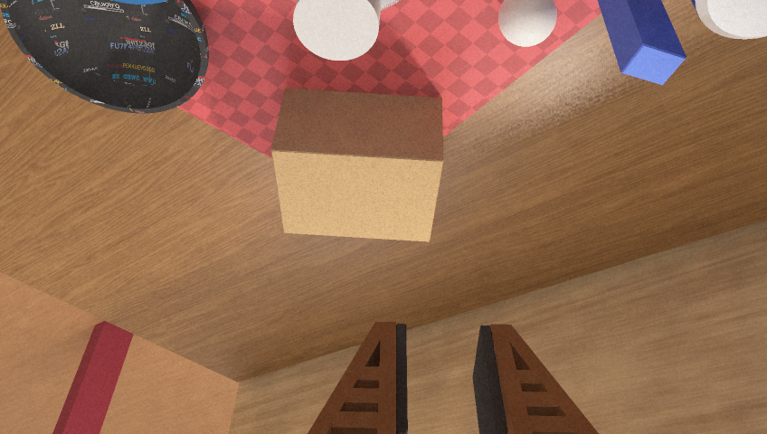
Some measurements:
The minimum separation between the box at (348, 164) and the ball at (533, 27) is 8.1 cm.
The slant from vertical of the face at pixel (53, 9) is 60°.
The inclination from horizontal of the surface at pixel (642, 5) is 90°.
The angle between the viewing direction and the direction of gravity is 52°.
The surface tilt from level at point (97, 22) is 0°.
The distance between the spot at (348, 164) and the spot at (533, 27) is 15.8 cm.
